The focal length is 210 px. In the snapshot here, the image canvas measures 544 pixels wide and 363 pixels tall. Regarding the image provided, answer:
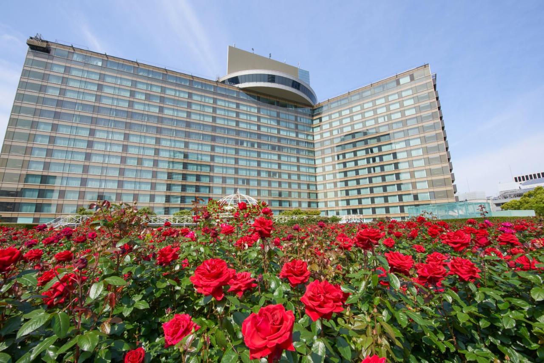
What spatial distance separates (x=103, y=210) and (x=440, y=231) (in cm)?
745

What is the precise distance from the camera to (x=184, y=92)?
157ft

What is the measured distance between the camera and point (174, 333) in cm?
164

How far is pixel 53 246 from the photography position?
22.1 ft

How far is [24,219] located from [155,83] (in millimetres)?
32184

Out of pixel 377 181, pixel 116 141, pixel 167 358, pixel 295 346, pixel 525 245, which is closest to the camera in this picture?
pixel 295 346

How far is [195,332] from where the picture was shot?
178 centimetres

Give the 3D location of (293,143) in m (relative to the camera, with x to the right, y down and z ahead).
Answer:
(5.99, -10.52, 58.75)

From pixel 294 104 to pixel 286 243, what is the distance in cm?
6276

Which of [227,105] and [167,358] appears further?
[227,105]

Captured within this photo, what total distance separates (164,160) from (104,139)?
1038 cm

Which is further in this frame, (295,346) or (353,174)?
(353,174)

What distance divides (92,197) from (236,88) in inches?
1503

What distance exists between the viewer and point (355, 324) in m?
1.80

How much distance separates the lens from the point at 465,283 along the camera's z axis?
7.83 ft

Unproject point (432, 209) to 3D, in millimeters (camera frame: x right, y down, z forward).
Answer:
(22219, 3855, 29750)

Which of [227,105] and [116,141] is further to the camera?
[227,105]

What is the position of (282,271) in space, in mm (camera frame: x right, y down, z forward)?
(101, 839, 2006)

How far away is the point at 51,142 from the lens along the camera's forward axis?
35875mm

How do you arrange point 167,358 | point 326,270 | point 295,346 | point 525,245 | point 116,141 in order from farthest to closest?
point 116,141 > point 525,245 > point 326,270 > point 167,358 > point 295,346

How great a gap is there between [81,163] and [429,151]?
6468cm

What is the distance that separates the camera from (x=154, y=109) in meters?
44.1

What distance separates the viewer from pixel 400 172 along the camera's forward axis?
46219mm
